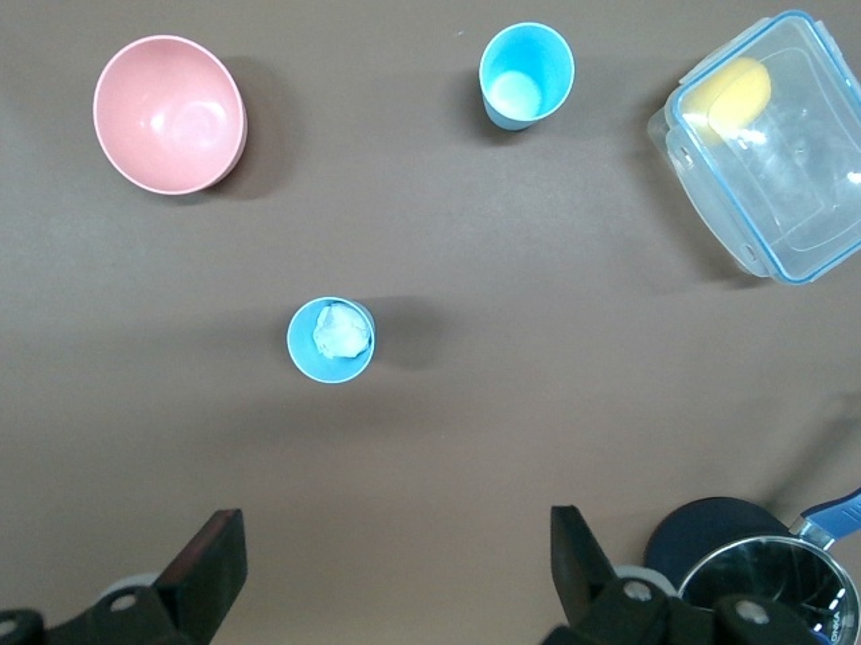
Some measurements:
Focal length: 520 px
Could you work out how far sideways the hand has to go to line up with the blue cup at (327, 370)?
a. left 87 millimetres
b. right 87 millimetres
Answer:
a
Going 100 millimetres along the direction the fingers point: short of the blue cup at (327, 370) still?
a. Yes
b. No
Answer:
a
